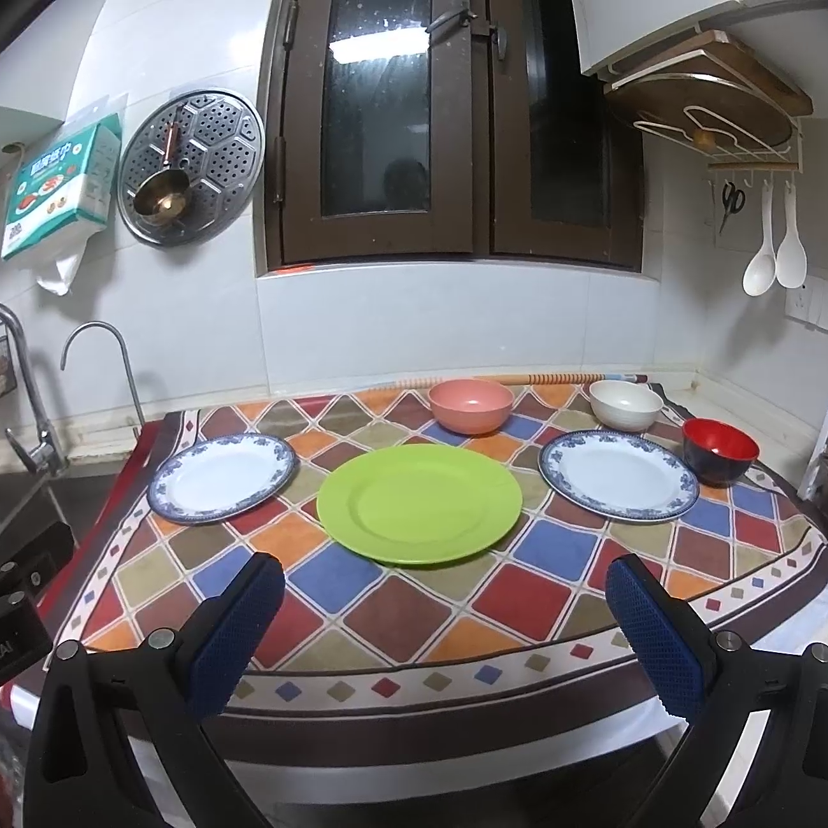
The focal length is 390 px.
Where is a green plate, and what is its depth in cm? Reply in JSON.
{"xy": [420, 504], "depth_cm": 40.6}
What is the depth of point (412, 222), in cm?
56.0
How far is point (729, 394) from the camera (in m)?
0.663
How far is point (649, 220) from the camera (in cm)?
63.6
